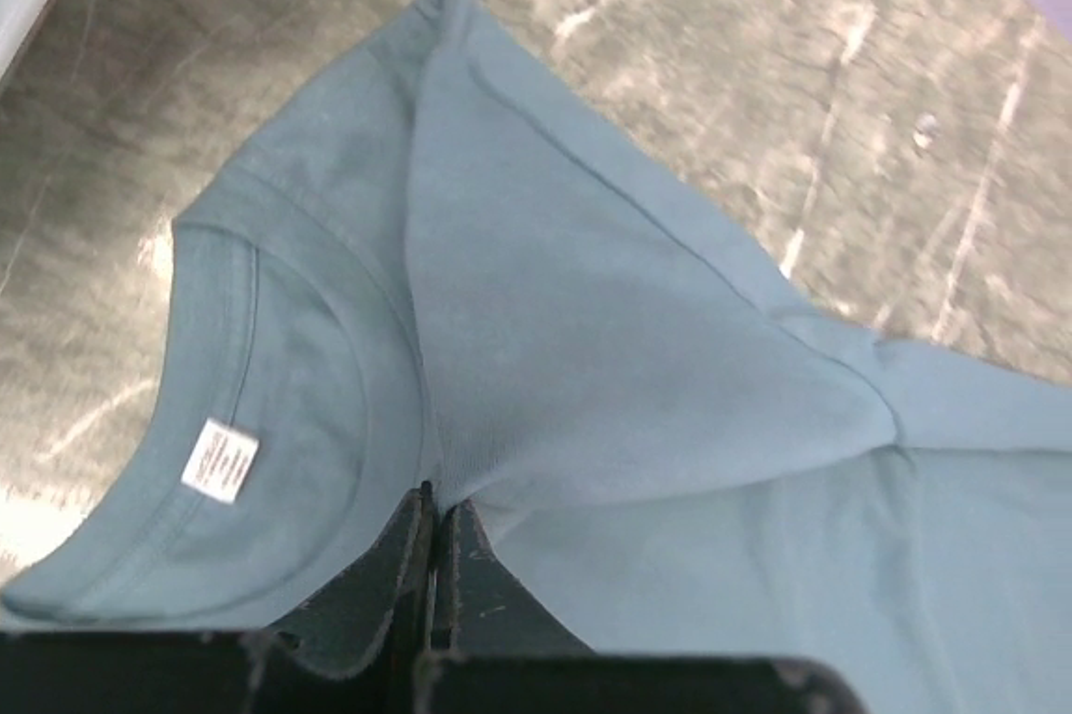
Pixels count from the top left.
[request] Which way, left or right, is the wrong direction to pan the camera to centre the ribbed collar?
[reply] right
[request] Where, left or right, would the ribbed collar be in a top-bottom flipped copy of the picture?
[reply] left
